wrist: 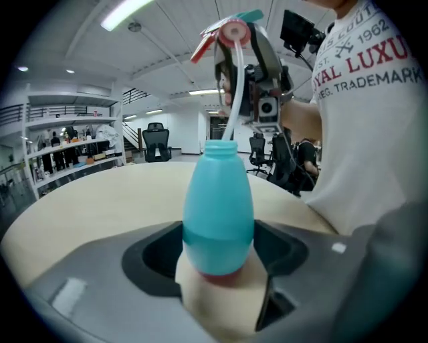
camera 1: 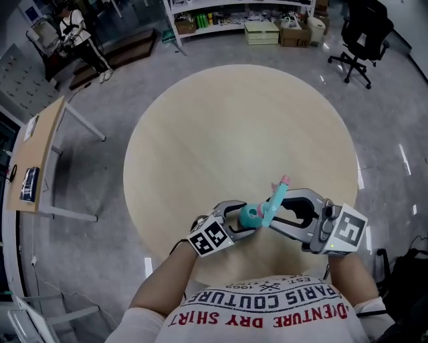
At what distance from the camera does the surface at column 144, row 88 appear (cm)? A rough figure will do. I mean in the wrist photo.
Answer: 230 centimetres
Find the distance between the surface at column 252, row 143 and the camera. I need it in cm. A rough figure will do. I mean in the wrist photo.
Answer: 243 centimetres
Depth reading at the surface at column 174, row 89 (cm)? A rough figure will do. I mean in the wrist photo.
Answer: 297 centimetres
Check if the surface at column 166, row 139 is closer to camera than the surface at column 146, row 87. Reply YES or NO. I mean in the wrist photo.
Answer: YES
